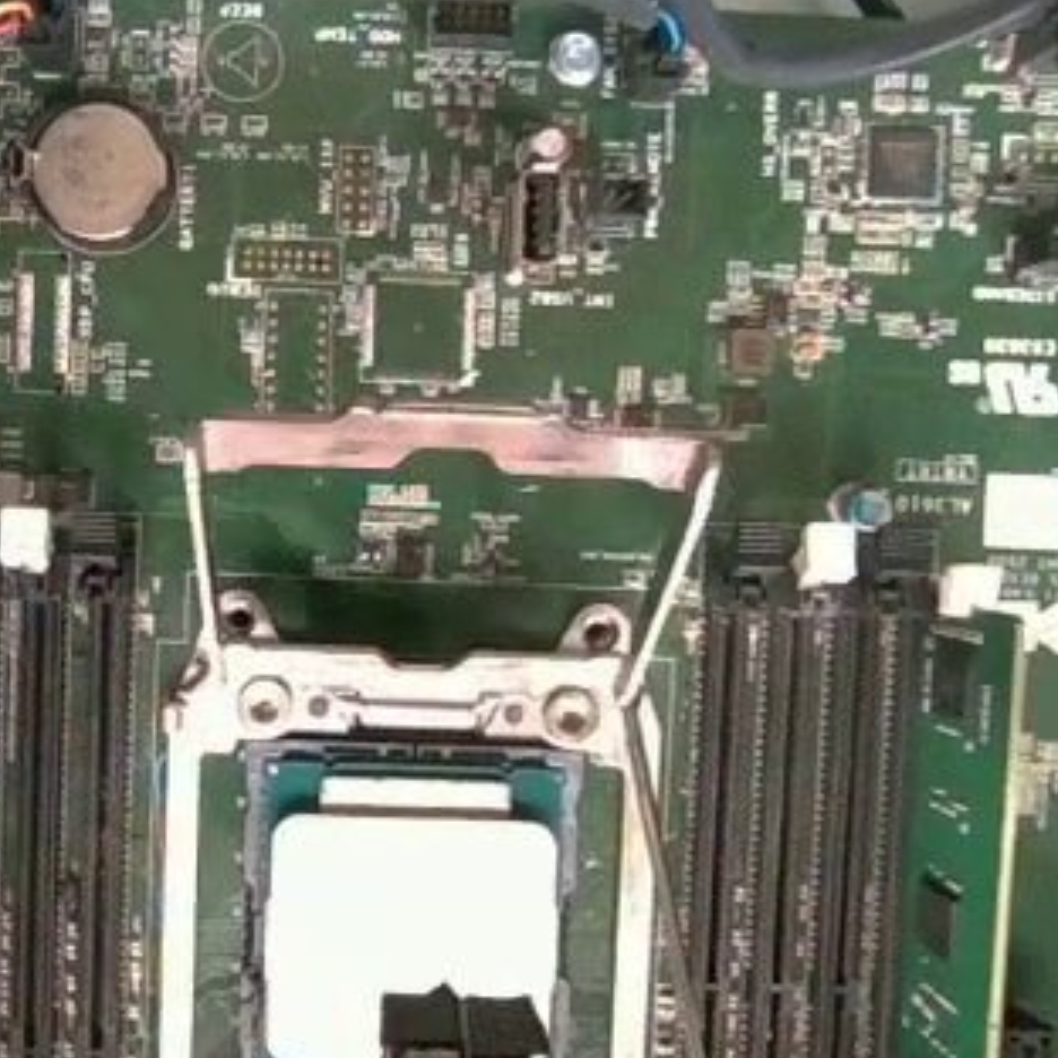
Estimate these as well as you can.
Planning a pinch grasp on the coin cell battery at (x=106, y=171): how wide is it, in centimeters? approx. 2.1 centimeters
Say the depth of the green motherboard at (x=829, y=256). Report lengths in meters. approx. 0.209 meters
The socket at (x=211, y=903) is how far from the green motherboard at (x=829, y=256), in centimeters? approx. 14.0 centimeters
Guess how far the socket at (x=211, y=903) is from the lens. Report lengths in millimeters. approx. 210 millimeters
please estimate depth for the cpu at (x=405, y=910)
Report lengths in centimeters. approx. 20.3 centimeters
